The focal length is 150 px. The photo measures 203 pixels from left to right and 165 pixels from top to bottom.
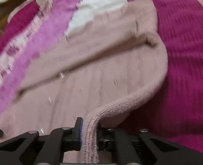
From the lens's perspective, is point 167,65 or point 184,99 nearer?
point 184,99

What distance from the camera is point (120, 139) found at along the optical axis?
83mm

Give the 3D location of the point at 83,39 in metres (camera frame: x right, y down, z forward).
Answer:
(-0.046, -0.117, 0.402)

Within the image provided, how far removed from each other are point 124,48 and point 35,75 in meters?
0.294

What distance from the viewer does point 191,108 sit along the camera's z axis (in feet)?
0.492

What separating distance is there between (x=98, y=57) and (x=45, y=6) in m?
1.301

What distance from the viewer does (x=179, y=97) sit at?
0.167 meters

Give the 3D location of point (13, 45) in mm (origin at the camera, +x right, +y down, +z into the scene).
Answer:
(-657, -284, 983)

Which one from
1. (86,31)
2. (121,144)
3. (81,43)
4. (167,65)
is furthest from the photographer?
(86,31)

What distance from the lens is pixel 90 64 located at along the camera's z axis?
304 mm

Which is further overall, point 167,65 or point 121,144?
point 167,65

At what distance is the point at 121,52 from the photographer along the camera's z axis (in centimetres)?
27.5

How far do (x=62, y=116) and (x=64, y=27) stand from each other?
1.607ft

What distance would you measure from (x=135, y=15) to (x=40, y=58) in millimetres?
368

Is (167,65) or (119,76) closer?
(167,65)

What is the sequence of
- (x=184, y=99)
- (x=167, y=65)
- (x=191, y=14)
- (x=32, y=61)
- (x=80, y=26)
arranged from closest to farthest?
(x=184, y=99) < (x=167, y=65) < (x=191, y=14) < (x=80, y=26) < (x=32, y=61)

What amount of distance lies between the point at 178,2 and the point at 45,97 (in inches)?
14.64

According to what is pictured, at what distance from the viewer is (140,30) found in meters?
0.259

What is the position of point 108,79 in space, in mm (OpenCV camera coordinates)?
(11, -5, 250)

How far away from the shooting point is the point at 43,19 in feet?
3.833

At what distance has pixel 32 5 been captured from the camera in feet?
4.318

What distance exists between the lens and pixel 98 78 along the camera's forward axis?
10.37 inches

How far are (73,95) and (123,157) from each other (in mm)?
222
